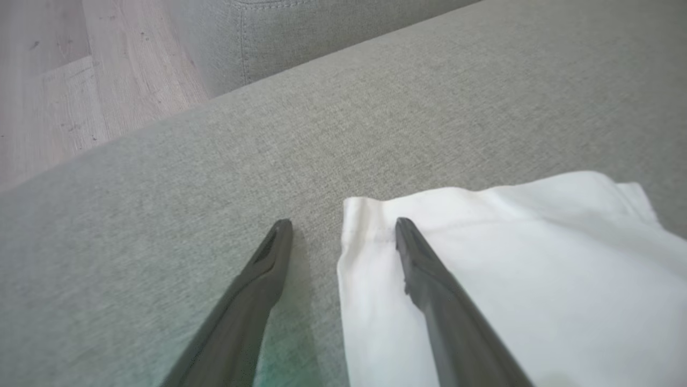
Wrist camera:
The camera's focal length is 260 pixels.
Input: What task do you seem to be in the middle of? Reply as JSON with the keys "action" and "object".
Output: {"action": "picking up or handling", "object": "white cloth"}
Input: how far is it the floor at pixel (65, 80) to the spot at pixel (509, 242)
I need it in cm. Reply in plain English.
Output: Taking depth into account, the floor at pixel (65, 80) and the spot at pixel (509, 242) are 99 cm apart.
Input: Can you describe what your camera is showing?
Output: Two dark gripper fingers are open over a grey fabric surface, with one of them over the edge of a white cloth, and a pale wood-look floor shows in the top left corner.
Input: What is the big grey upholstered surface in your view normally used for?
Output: Sitting or lounging on
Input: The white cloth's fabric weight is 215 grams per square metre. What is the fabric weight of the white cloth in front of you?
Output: 215 grams per square metre
